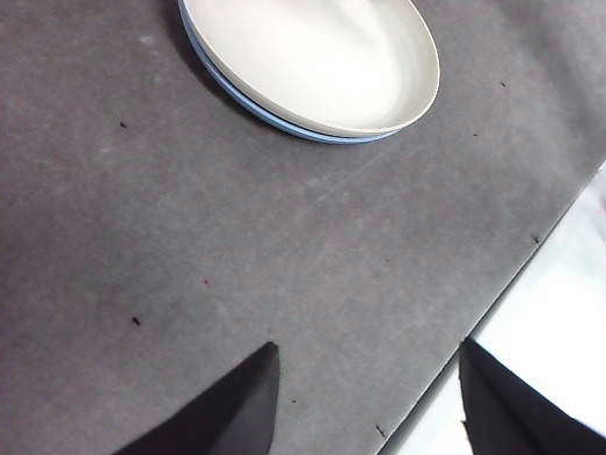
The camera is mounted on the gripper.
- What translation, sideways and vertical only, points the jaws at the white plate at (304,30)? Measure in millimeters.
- 54 mm left and 72 mm up
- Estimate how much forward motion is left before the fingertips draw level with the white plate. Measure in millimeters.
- 338 mm
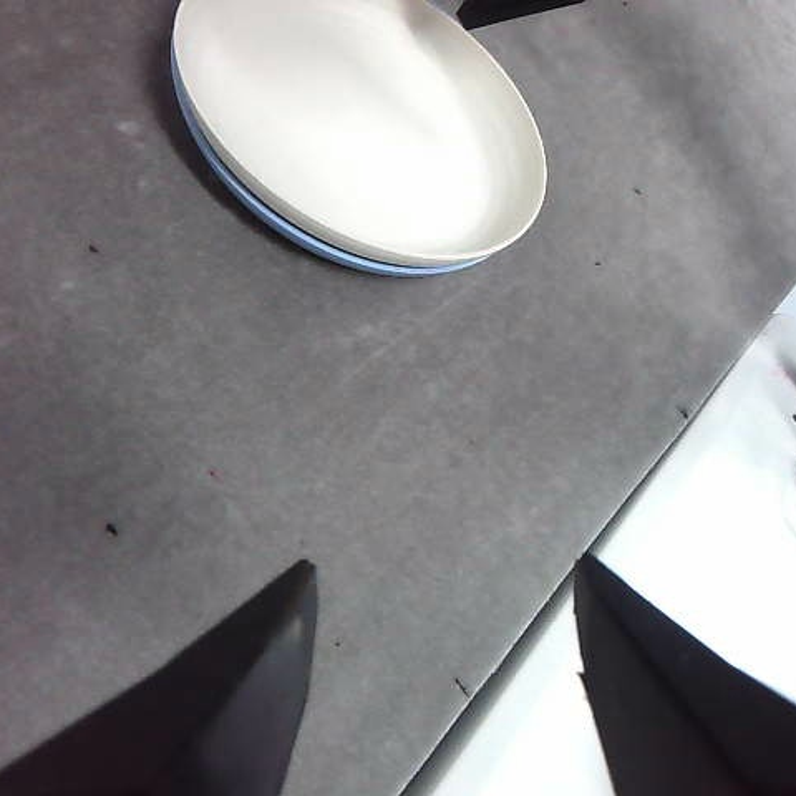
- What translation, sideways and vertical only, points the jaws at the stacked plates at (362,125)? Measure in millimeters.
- 49 mm left and 67 mm up
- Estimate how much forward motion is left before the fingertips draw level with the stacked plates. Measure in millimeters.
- 337 mm
